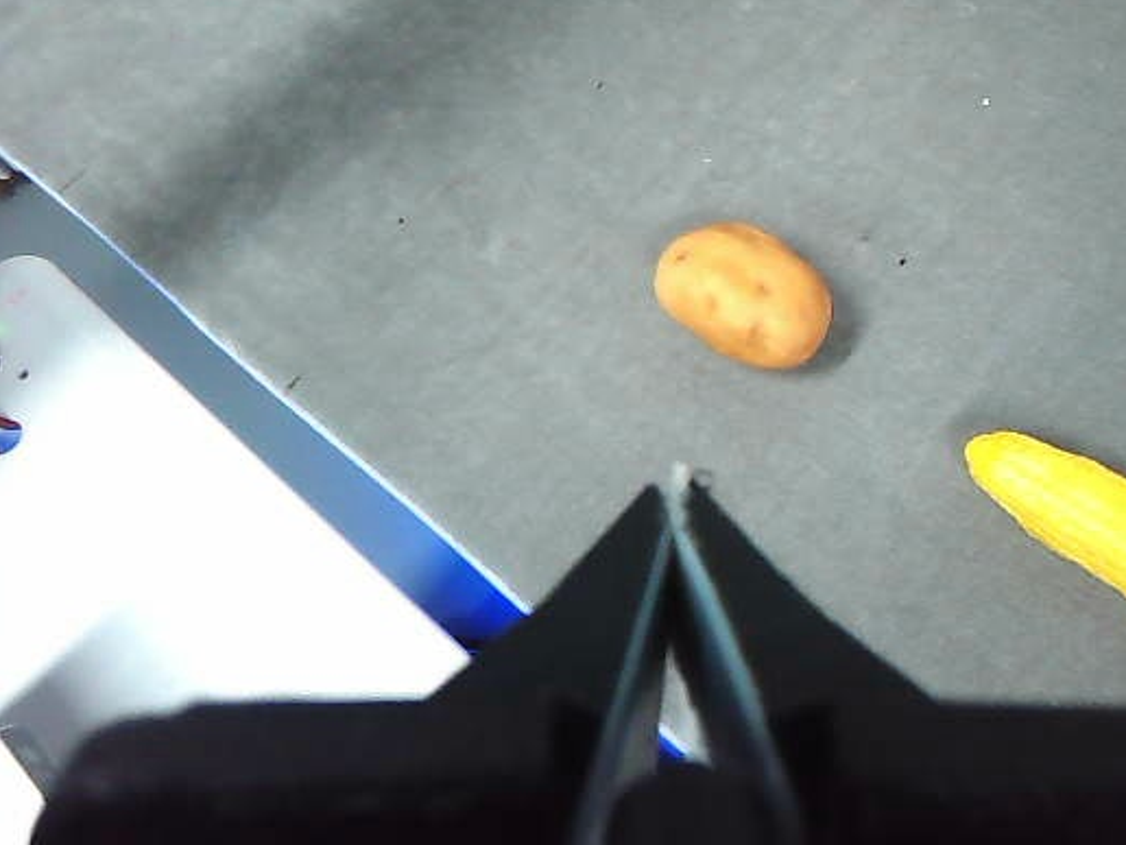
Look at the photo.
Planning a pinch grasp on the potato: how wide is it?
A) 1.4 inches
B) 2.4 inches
B
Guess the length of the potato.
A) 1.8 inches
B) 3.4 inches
B
